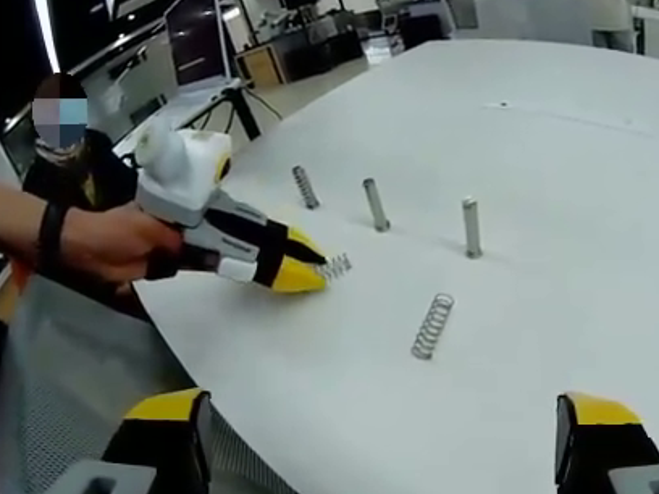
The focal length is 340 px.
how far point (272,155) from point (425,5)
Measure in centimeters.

Roughly 468.8 cm.

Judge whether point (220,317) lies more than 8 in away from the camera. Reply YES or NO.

YES.

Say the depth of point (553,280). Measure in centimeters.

Roughly 23.4 cm.

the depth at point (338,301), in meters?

Roughly 0.305 m.

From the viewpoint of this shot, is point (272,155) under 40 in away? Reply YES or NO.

YES.

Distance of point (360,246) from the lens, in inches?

Roughly 13.8 in.

